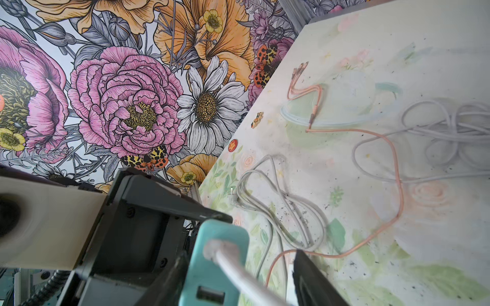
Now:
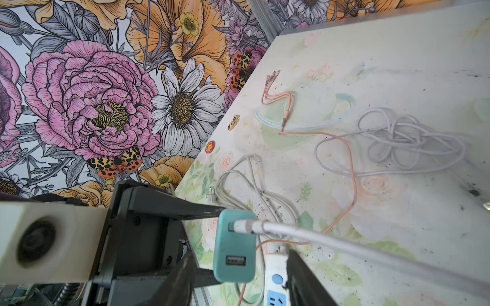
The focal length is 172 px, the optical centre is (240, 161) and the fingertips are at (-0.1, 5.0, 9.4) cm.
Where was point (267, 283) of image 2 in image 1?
[289, 294]
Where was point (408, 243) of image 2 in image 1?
[477, 271]
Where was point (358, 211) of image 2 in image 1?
[405, 224]
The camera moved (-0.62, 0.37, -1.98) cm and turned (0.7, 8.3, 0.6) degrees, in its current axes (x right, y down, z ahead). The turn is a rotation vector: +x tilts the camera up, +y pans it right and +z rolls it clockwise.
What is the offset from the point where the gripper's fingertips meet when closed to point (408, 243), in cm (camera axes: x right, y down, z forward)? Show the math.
In image 1: (477, 271)
Lens distortion: small
Without the rotation = (477, 271) rotated by (-0.7, -8.3, -0.6) degrees = (419, 254)
Shift in x = 419 - 408 = 11 px
Pixels from centre = 419 - 240 = 179 px
Depth = (focal length · move right - pixels from centre · move ahead) / shift = (172 · (-0.62) - 179 · (-1.98)) / 11 = (-106.64 - (-354.42)) / 11 = 247.78 / 11 = 22.5 cm
Right of the camera ≈ 22.2 cm
Down from the camera ≈ 10.0 cm
Offset = (right, down, depth) - fingertips = (22.2, 10.0, 22.5) - (-0.1, 5.0, 9.4) = (22.3, 5.0, 13.1) cm
Between the fingers? no
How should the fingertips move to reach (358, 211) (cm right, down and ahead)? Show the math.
In image 1: (405, 224)
Lens distortion: small
Without the rotation = (405, 224) rotated by (-0.7, -8.3, -0.6) degrees = (364, 218)
Shift in y = 218 - 211 = 7 px, too small to triangulate
Depth ≈ 27.2 cm
Right of the camera ≈ 18.9 cm
Down from the camera ≈ 7.3 cm
Offset = (right, down, depth) - fingertips = (18.9, 7.3, 27.2) - (-0.1, 5.0, 9.4) = (19.0, 2.3, 17.8) cm
Between the fingers? no
